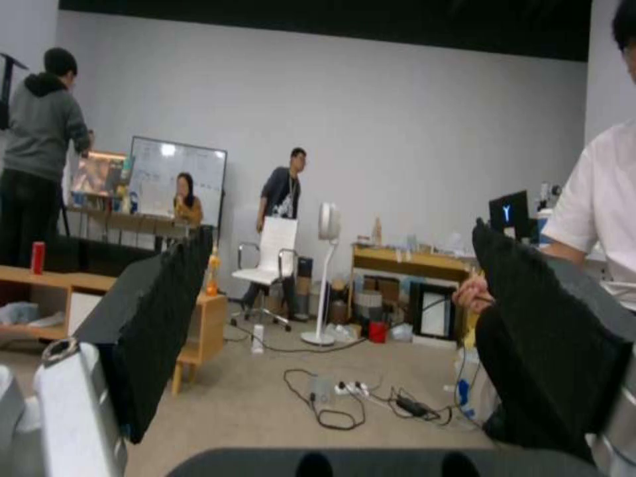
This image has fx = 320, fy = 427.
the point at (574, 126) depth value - 466 cm
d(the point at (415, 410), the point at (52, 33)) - 541 cm
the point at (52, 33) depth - 418 cm
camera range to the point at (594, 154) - 93 cm
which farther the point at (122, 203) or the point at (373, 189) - the point at (373, 189)
